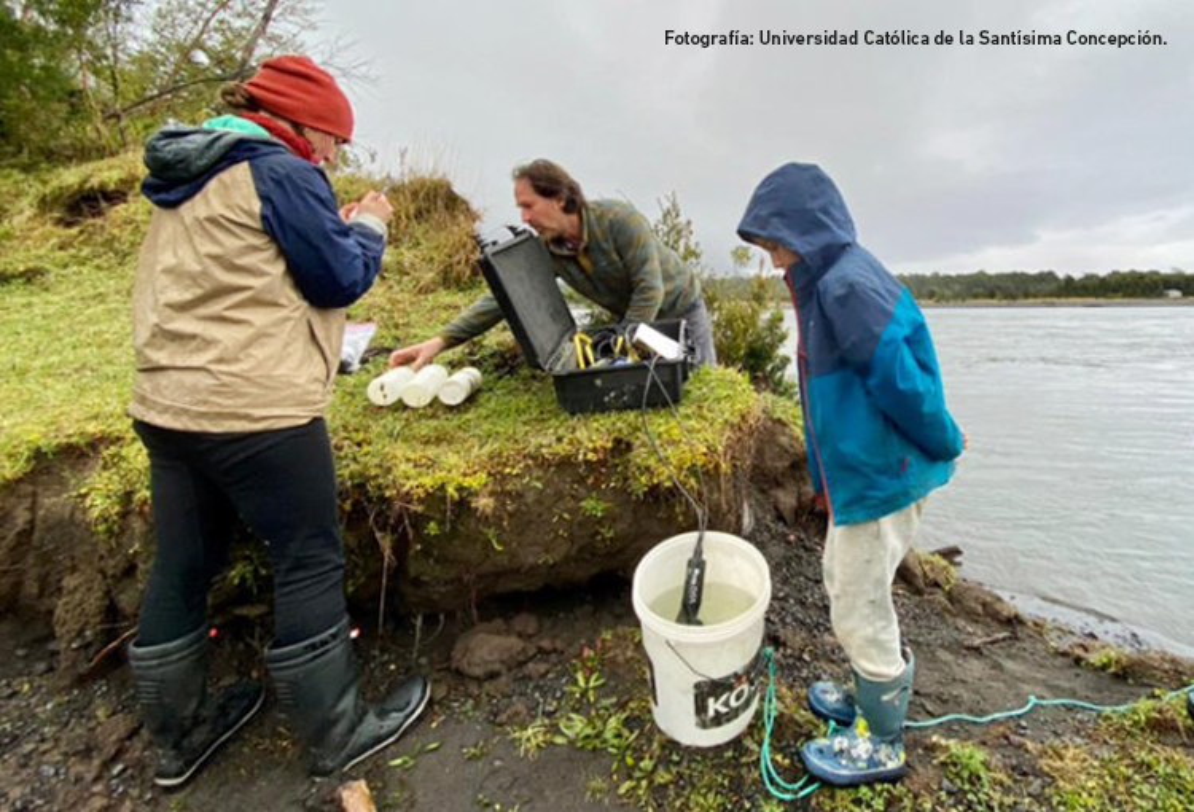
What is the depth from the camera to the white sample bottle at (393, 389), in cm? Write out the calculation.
Opposite edges: (368, 399), (414, 372)
Real size parallel to the image plane ≈ 27.7 cm
Size in pixels = √((414 − 368)² + (399 − 372)²) = 53 px
Focal length ≈ 550 px
Depth = focal length × real size / size in pixels = 550 × 27.7 / 53 = 287.5 cm
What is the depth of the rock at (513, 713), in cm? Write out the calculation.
Opposite edges: (497, 724), (525, 703)
Real size parallel to the image plane ≈ 13.4 cm
Size in pixels = √((525 − 497)² + (724 − 703)²) = 35 px
Depth = focal length × real size / size in pixels = 550 × 13.4 / 35 = 210.6 cm
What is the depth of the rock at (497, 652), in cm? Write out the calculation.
Opposite edges: (451, 652), (535, 652)
Real size parallel to the image plane ≈ 35.3 cm
Size in pixels = 535 − 451 = 84 px
Depth = focal length × real size / size in pixels = 550 × 35.3 / 84 = 231.1 cm
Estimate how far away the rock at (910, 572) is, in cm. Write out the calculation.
Opposite edges: (906, 552), (922, 595)
Real size parallel to the image plane ≈ 29.3 cm
Size in pixels = √((922 − 906)² + (595 − 552)²) = 46 px
Depth = focal length × real size / size in pixels = 550 × 29.3 / 46 = 350.3 cm
